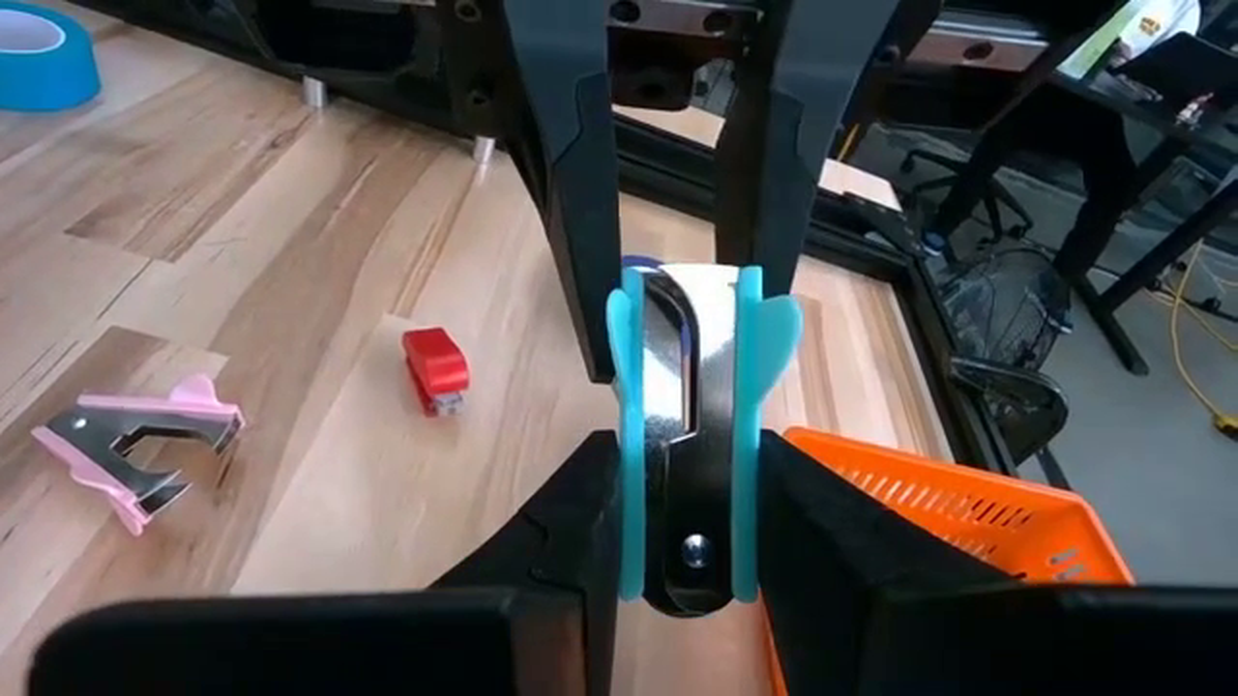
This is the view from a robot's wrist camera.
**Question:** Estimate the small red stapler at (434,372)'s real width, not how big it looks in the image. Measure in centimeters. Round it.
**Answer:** around 2 centimeters

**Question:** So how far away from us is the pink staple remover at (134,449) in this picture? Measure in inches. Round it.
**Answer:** around 8 inches

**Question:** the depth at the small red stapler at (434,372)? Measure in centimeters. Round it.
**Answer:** around 25 centimeters

